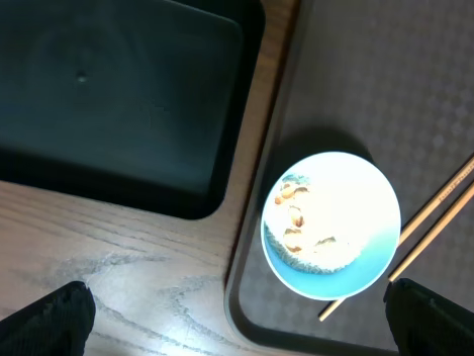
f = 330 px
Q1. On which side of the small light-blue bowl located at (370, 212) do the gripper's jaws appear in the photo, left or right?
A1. left

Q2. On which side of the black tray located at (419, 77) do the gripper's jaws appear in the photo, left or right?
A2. left

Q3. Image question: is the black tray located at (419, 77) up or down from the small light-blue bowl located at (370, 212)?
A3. up

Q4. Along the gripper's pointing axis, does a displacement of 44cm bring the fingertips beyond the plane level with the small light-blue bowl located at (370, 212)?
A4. yes

